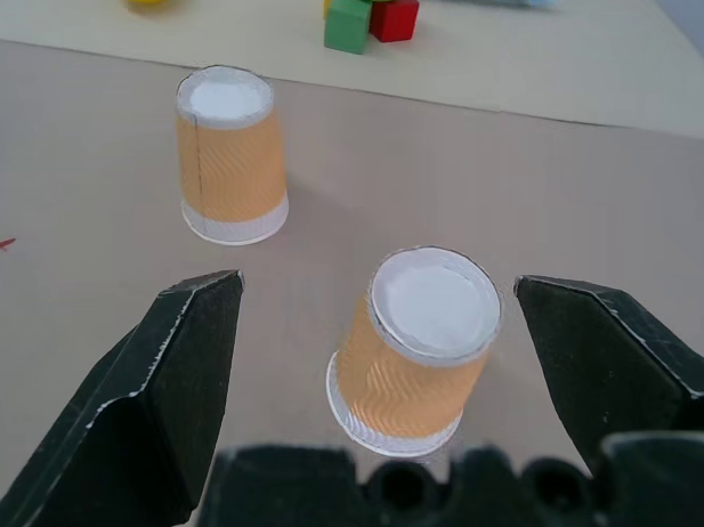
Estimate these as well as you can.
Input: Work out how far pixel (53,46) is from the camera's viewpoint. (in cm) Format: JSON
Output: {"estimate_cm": 41.1}
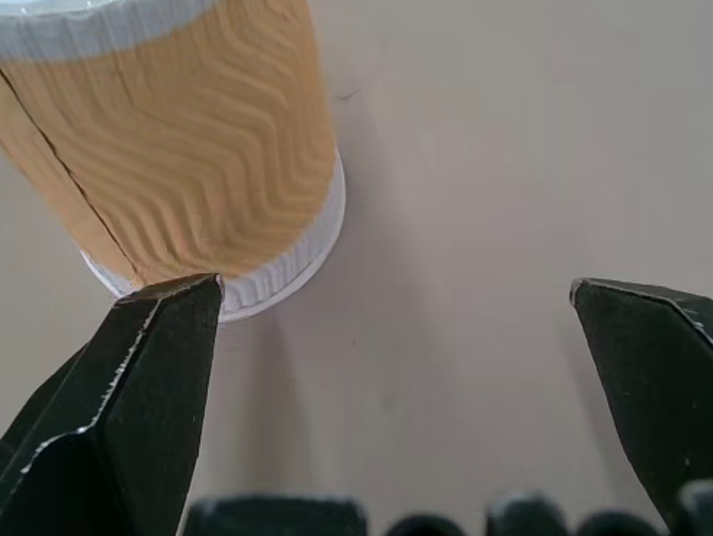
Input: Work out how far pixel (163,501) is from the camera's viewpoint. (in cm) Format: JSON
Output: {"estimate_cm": 6.9}
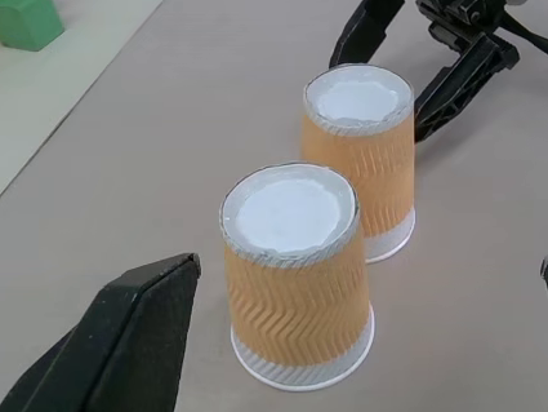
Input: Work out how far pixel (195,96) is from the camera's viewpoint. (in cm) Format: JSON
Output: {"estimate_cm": 40.2}
